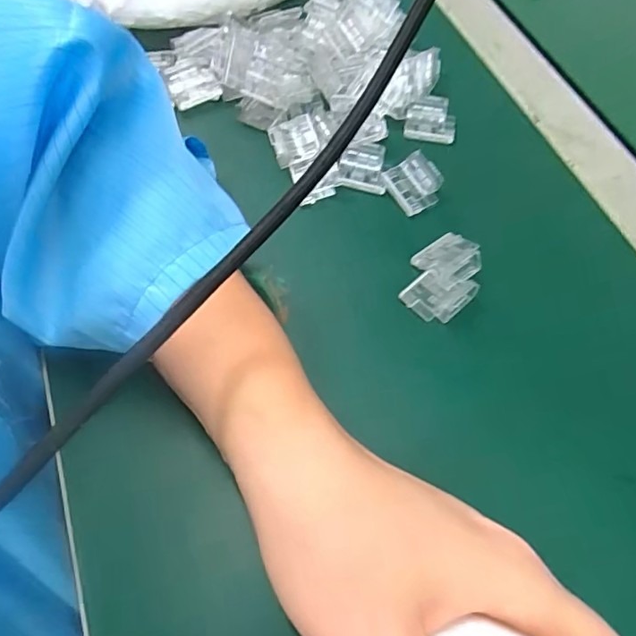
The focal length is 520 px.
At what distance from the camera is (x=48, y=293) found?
19.1cm

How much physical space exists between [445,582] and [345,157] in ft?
0.728

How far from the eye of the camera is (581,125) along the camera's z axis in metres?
0.312

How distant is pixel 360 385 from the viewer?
251 mm

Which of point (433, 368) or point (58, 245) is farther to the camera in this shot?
point (433, 368)

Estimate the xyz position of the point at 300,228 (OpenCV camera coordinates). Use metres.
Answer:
(-0.009, -0.047, 0.272)

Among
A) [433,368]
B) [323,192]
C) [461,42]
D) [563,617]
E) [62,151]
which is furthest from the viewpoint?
[461,42]

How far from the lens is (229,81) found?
0.987 ft

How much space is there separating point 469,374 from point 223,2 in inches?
10.87

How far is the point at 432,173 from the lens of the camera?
0.923 feet

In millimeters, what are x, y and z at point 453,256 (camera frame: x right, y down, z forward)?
(68, -31, 259)

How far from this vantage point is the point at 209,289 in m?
0.154

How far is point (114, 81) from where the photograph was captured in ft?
0.697

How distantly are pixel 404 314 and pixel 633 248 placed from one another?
135 millimetres

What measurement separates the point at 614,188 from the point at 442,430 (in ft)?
0.583

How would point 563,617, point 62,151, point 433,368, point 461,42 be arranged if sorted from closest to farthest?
point 563,617 → point 62,151 → point 433,368 → point 461,42

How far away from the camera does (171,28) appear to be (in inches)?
13.11

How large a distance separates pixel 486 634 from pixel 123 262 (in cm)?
15.9

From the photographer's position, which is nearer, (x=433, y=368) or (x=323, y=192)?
(x=433, y=368)

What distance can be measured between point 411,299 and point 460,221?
0.200 feet

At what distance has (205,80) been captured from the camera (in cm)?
31.0

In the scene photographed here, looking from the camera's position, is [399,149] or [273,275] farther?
[399,149]

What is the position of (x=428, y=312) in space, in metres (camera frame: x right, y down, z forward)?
(0.053, -0.003, 0.248)
